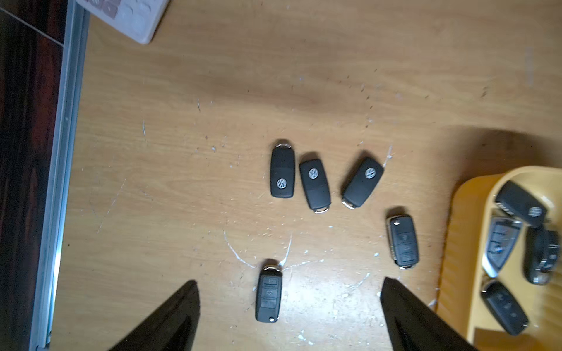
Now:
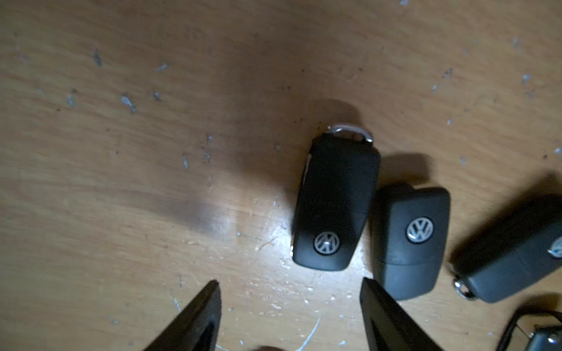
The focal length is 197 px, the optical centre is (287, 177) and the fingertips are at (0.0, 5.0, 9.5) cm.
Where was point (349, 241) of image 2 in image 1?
[290, 181]
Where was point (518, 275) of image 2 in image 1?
[361, 189]
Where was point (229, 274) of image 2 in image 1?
[247, 213]
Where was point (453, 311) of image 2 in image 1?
[354, 223]
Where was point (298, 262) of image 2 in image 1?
[273, 194]
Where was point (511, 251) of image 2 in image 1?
[353, 179]
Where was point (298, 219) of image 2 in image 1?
[270, 176]
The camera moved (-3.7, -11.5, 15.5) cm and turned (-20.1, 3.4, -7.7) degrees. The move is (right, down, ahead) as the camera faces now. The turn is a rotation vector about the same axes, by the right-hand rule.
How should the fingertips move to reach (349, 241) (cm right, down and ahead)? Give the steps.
Same point in image 1: (290, 181)
Lens distortion: small
Without the rotation = (290, 181) rotated by (20.1, -3.4, 7.7) degrees = (282, 109)
Disparity in y = 109 - 241 = -132 px
Pixels from centre = 109 - 177 = -68 px
Depth = (focal length * move down - pixels from centre * move ahead) / disparity = (197 * (-11.5) - (-68) * 15.5) / (-132) = (-2265.5 - (-1054)) / (-132) = -1211.5 / (-132) = 9.2 cm
Right of the camera: about 2.9 cm
Down from the camera: about 2.8 cm
Offset = (right, down, depth) - fingertips = (2.9, 2.8, 9.2) - (0.0, 5.0, 9.5) = (2.9, -2.2, -0.3) cm
Between the fingers? no
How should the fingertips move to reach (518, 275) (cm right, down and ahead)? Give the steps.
Same point in image 1: (361, 189)
Lens distortion: small
Without the rotation = (361, 189) rotated by (20.1, -3.4, 7.7) degrees = (352, 128)
Disparity in x = 352 - 518 = -166 px
Pixels from centre = 352 - 287 = 65 px
Depth = (focal length * move right - pixels from centre * move ahead) / disparity = (197 * (-3.7) - 65 * 15.5) / (-166) = (-728.9 - 1007.5) / (-166) = -1736.4 / (-166) = 10.5 cm
Right of the camera: about 12.4 cm
Down from the camera: about 4.9 cm
Offset = (right, down, depth) - fingertips = (12.4, 4.9, 10.5) - (0.0, 5.0, 9.5) = (12.4, -0.1, 1.0) cm
Between the fingers? no
